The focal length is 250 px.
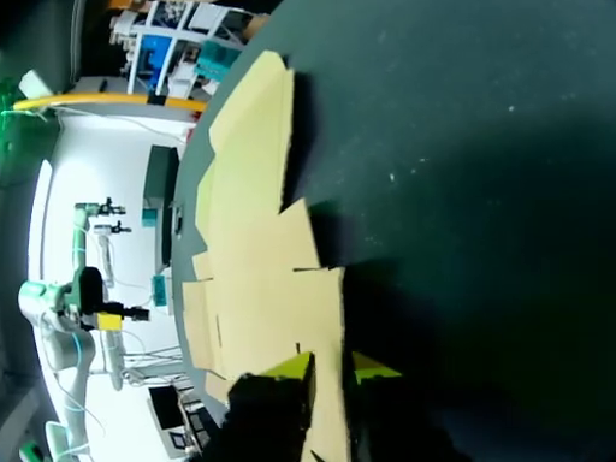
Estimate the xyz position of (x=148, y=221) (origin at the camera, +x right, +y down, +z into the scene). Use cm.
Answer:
(-144.3, -11.6, 195.3)

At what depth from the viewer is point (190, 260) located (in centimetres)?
45.8

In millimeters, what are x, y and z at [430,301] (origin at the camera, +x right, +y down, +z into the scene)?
(48, 27, 88)

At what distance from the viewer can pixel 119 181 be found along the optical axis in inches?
99.70

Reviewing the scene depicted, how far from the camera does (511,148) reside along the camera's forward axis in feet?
0.211

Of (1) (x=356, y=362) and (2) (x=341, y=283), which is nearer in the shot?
(1) (x=356, y=362)

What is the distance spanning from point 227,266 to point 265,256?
0.279ft

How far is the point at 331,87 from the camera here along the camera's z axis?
0.485ft

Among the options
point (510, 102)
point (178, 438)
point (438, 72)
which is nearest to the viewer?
point (510, 102)

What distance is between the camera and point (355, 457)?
0.103 metres

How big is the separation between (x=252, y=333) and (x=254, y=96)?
0.769ft

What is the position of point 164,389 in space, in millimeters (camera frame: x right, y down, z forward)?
(-1161, 1182, 1442)

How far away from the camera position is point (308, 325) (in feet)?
0.450

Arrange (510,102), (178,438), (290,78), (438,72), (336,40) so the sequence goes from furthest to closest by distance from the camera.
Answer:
1. (178,438)
2. (290,78)
3. (336,40)
4. (438,72)
5. (510,102)

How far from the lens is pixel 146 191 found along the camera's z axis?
1196mm

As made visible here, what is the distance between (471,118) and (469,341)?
86mm

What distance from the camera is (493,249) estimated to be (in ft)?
0.227

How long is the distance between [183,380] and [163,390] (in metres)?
0.307

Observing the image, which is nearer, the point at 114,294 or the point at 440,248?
the point at 440,248

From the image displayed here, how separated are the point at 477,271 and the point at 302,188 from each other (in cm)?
11.7

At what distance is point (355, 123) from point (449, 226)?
3.05 inches

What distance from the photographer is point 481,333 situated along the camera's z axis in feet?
0.224

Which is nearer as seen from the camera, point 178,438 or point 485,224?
point 485,224
